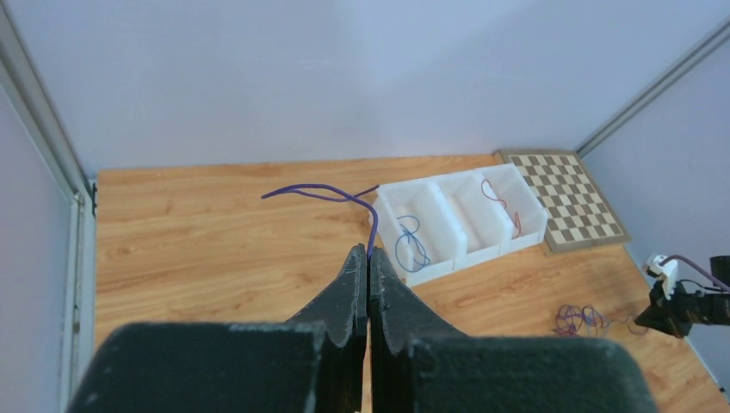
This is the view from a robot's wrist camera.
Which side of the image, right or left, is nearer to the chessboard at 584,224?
right

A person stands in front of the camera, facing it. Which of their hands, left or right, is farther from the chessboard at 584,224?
right

